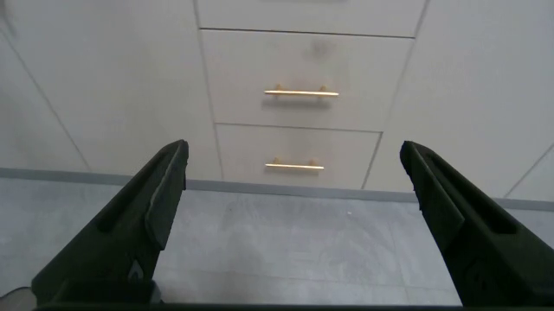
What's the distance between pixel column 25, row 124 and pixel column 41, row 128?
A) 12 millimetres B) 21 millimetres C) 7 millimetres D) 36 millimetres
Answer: D)
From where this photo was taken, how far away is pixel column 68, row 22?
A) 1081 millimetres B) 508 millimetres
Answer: B)
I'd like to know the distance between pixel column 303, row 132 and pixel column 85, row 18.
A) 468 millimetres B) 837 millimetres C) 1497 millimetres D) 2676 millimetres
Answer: A)
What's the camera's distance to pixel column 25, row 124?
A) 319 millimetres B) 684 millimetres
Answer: B)
